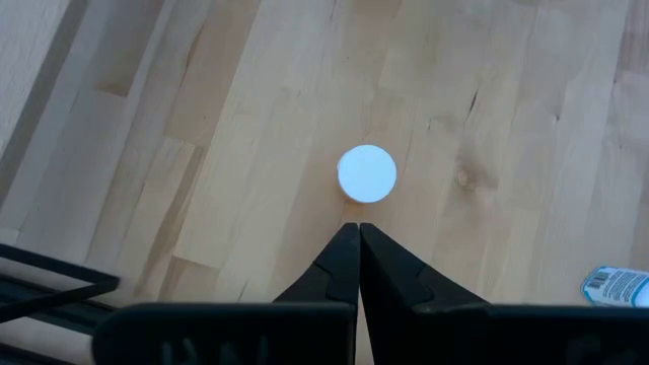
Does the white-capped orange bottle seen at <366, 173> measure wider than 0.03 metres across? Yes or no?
Yes

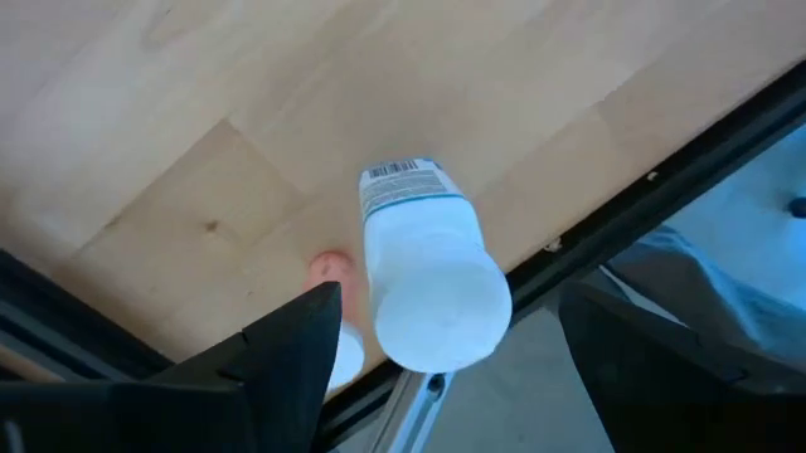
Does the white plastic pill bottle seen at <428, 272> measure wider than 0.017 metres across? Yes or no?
Yes

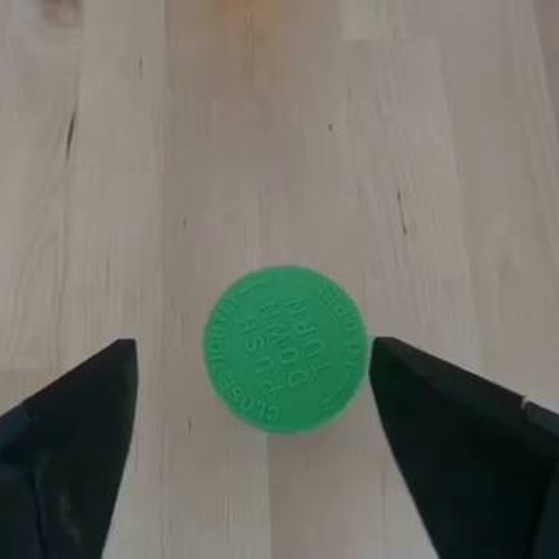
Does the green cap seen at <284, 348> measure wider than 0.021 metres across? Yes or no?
Yes

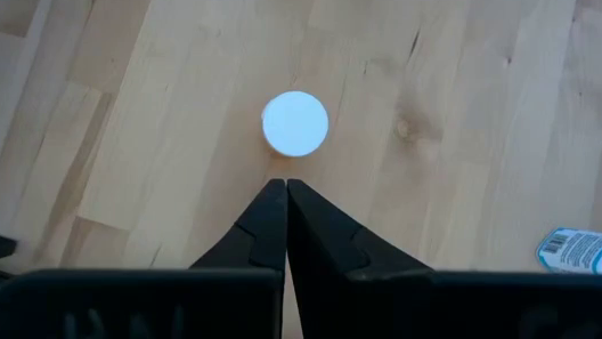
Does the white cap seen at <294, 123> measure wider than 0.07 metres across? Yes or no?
No

